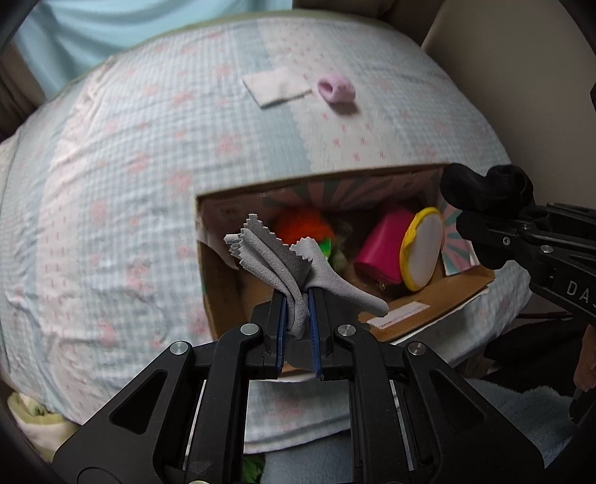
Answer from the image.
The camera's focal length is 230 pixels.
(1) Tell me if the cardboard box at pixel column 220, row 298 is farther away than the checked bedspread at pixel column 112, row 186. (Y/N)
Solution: N
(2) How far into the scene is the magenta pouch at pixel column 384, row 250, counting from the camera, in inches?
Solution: Around 10.3 in.
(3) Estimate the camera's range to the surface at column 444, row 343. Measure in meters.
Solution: The camera is 0.263 m from the surface at column 444, row 343.
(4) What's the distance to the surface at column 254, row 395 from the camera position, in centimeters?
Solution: It's about 23.2 cm away.
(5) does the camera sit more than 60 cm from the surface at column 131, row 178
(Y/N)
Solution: N
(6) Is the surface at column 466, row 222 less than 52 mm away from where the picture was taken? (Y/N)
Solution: N
